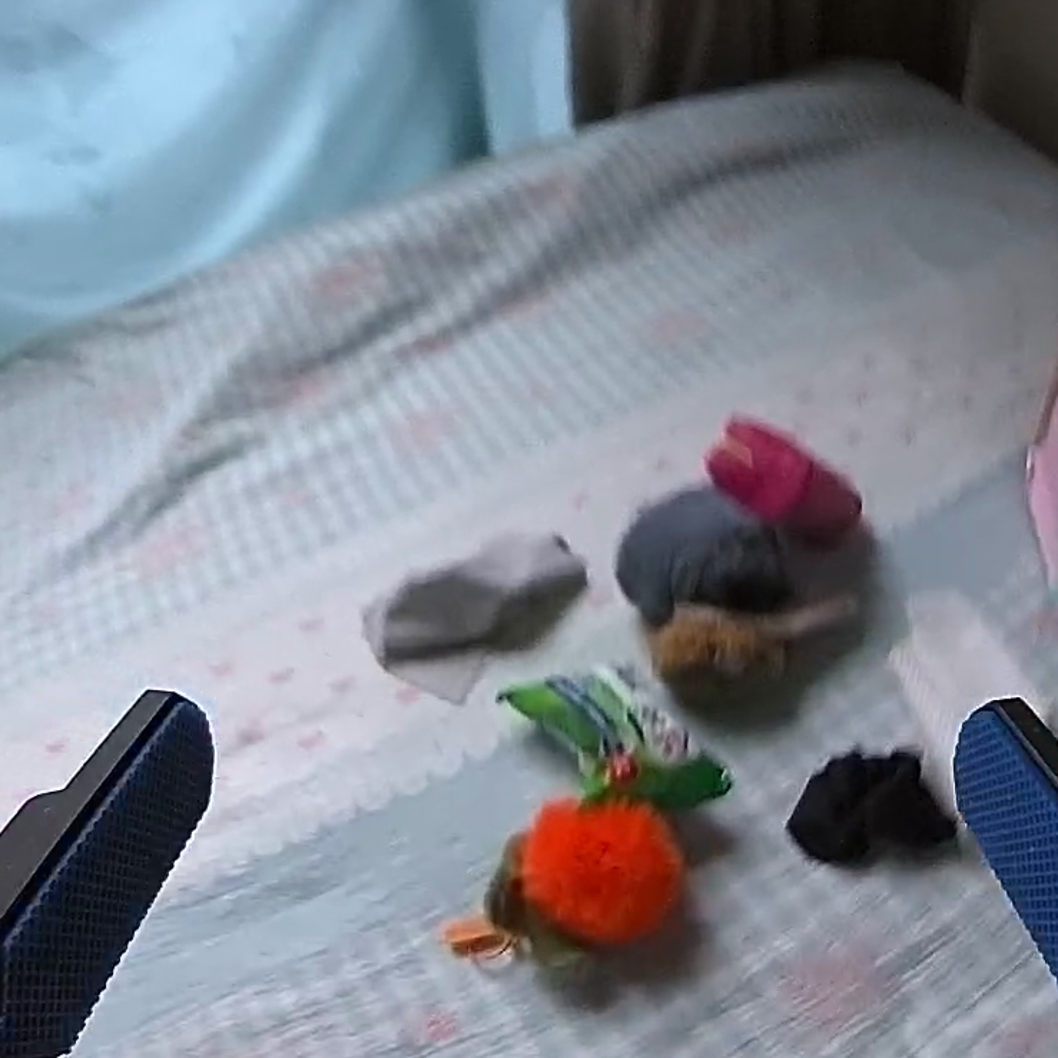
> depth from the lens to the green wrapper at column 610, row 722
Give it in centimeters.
The camera is 40.0 centimeters from the green wrapper at column 610, row 722.
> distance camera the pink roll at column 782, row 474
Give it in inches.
The camera is 18.3 inches from the pink roll at column 782, row 474.
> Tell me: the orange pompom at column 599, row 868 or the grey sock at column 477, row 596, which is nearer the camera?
Going with the orange pompom.
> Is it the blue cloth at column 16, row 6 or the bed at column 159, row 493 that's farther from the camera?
The blue cloth is the farther one.
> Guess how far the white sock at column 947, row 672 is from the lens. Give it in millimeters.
Maybe 448 millimeters.
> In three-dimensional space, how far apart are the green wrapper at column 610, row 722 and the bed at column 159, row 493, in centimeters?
Somewhere around 38.1 centimeters.
